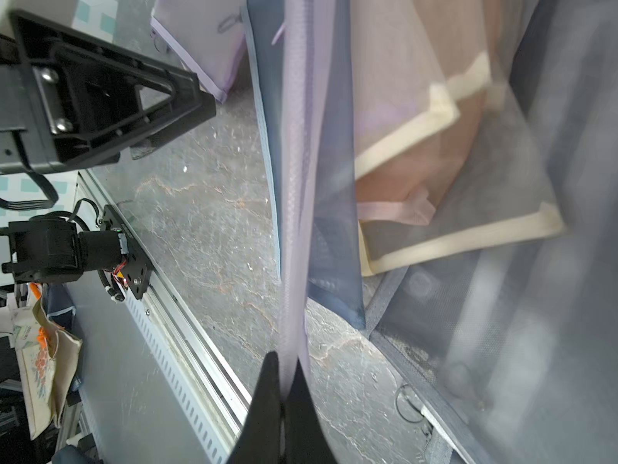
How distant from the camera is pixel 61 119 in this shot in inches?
4.49

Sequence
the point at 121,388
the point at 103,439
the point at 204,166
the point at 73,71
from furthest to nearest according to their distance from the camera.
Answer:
the point at 103,439, the point at 121,388, the point at 204,166, the point at 73,71

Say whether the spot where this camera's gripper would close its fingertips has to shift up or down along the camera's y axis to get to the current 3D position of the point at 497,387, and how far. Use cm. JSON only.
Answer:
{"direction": "down", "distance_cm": 2.2}

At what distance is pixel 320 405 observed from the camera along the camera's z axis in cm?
23.8

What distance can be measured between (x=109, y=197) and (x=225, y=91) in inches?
15.01

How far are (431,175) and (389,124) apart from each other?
33mm

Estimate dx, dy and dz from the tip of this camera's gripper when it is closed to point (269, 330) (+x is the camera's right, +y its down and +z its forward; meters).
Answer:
(-0.034, 0.046, 0.172)

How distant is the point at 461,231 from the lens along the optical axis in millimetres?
155

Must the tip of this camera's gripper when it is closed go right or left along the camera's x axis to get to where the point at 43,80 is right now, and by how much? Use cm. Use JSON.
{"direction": "left", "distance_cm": 11.5}

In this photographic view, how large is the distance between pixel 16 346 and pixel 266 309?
2.758 ft

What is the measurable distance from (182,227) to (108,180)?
277 mm

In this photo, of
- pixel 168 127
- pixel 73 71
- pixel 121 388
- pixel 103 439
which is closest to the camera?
pixel 73 71

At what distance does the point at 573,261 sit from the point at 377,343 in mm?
115

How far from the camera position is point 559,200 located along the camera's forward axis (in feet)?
0.422

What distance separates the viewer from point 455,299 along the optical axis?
163 mm

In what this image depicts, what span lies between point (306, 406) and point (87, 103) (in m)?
0.170

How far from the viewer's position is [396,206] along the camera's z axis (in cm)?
14.3

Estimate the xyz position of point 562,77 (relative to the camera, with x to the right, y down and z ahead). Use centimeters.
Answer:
(11.6, -6.7, 13.1)

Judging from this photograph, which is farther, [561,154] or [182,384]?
[182,384]

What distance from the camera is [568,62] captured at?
0.130 metres

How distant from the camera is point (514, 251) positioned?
0.463ft

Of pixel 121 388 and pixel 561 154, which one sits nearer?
pixel 561 154

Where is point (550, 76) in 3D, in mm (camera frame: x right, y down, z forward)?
(114, -69, 134)

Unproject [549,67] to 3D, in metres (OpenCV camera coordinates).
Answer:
(0.114, -0.074, 0.135)

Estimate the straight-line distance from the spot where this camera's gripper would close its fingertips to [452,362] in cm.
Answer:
10.9

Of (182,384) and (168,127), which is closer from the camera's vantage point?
(168,127)

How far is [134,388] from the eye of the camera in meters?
0.444
